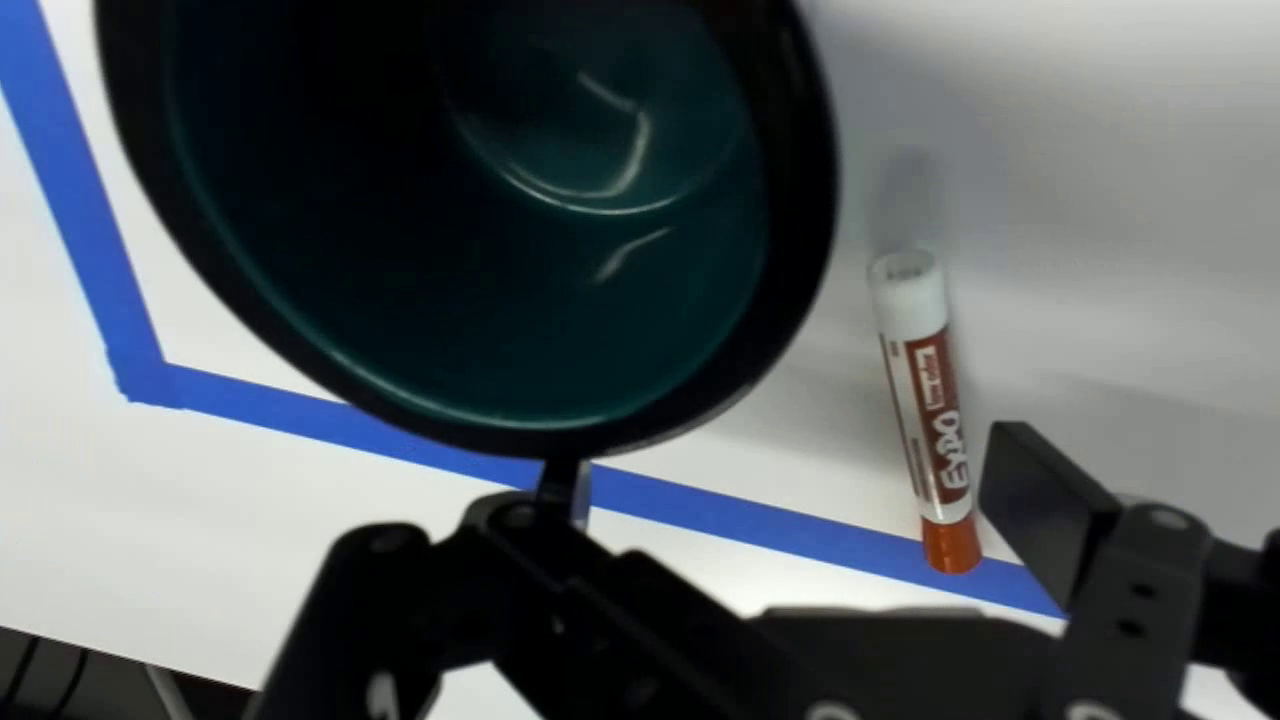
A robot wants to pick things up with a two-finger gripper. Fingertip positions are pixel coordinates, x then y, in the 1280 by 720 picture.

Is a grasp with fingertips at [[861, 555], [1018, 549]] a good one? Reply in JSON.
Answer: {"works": false, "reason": "slips"}

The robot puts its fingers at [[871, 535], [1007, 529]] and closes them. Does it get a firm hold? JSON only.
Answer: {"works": false, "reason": "off_balance"}

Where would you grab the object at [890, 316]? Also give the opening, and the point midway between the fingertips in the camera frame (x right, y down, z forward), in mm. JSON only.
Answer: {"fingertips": [[860, 424], [999, 405]], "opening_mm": 39, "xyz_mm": [85, 16, 219]}

